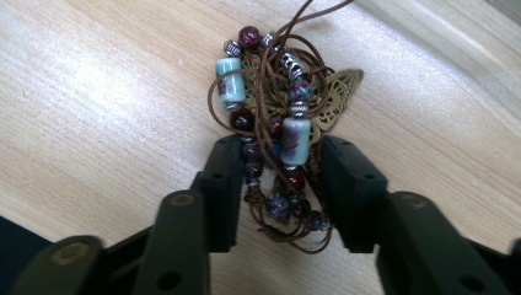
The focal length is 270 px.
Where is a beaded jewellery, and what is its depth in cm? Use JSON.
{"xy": [284, 95], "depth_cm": 8.3}
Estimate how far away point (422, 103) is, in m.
0.104
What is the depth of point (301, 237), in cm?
11.2
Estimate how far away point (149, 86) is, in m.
0.103
